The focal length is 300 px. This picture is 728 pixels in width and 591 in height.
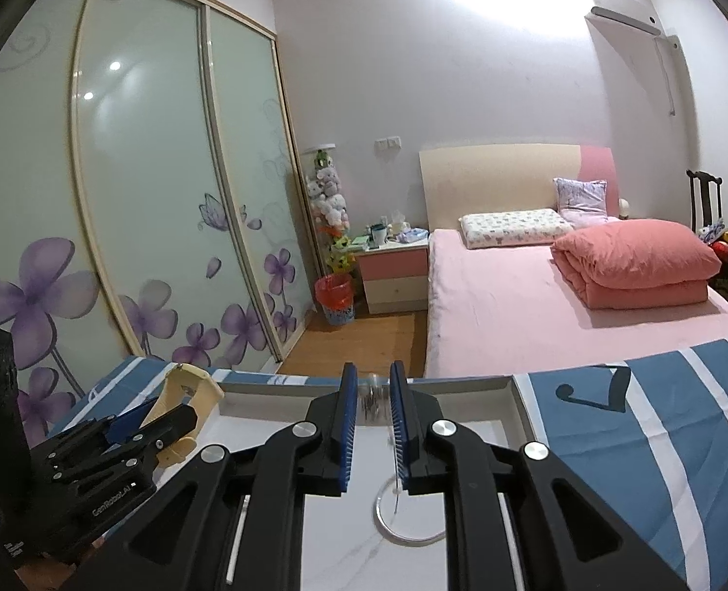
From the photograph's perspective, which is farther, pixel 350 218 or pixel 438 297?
pixel 350 218

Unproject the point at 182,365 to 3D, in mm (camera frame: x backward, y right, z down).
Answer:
(-180, -128, 49)

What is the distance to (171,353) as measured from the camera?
3.222 feet

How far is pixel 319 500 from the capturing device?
199 mm

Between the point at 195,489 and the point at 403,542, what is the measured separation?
173 millimetres

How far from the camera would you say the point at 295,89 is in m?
1.82

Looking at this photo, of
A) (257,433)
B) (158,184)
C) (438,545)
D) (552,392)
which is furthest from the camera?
(158,184)

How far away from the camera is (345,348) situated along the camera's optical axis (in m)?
1.75

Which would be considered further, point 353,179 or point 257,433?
point 353,179

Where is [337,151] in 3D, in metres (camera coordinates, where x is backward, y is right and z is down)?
(-1.975, -0.194, -1.034)

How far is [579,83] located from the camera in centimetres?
131.7

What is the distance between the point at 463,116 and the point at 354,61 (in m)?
0.88

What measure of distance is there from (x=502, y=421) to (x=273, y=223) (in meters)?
1.76

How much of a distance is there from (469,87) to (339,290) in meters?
1.65

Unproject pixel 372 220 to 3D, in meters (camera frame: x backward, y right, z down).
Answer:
(-2.131, 0.058, -0.545)

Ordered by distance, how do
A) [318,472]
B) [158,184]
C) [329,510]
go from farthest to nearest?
[158,184]
[329,510]
[318,472]

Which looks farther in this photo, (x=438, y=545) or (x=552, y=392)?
(x=552, y=392)

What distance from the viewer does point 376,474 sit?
216 mm

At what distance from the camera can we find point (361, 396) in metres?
0.12

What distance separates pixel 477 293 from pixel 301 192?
4.987 ft

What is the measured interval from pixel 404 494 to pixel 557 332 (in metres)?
0.82

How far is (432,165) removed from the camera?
71.93 inches

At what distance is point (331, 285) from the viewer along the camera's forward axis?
2031 millimetres
